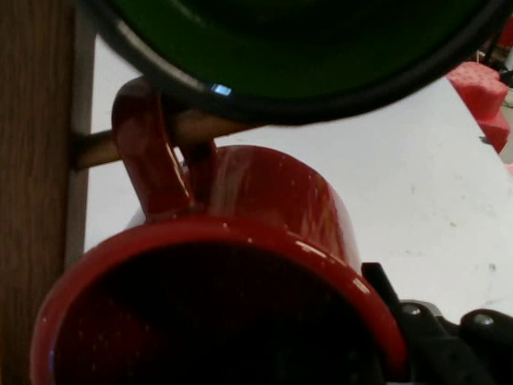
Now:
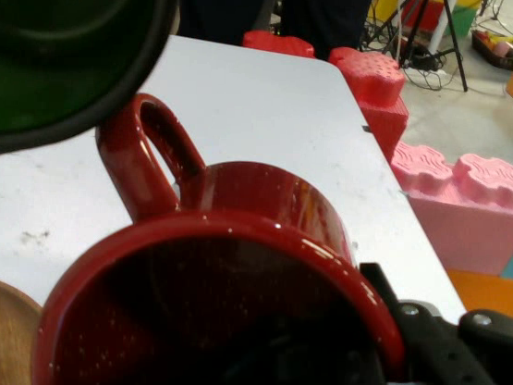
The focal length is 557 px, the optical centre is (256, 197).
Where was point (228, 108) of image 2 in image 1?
hidden
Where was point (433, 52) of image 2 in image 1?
[510, 68]
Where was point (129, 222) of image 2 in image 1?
hidden
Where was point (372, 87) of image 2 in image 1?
[473, 98]
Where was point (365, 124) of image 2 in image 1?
[482, 135]
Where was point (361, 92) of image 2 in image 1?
hidden
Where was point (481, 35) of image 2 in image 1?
out of view
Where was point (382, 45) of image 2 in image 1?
hidden
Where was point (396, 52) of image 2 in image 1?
hidden
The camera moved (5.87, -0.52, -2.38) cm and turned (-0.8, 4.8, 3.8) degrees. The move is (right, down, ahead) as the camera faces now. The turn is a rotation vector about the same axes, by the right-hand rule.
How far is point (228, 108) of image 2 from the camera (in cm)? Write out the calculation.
In image 1: hidden, so can't triangulate
Depth ≈ 59.5 cm
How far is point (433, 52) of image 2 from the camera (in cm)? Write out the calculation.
In image 1: (510, 68)
Lens distortion: small
Corrected for the turn = (510, 68) rotated by (0.8, -4.8, -3.8) degrees = (447, 50)
Shift in x = 447 − 433 = 14 px
Pixels from centre = 447 − 256 = 191 px
Depth = (focal length × move right − pixels from centre × move ahead) ÷ shift = (557 × 5.87 − 191 × (-2.38)) ÷ 14 = (3269.59 − (-454.58)) ÷ 14 = 3724.17 ÷ 14 = 266.0 cm
